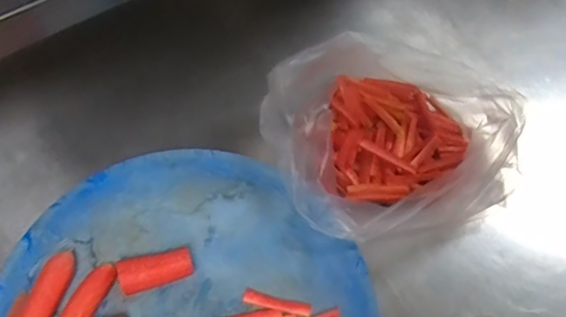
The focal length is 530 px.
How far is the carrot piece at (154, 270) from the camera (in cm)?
56.9
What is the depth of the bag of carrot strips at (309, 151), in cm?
67.9
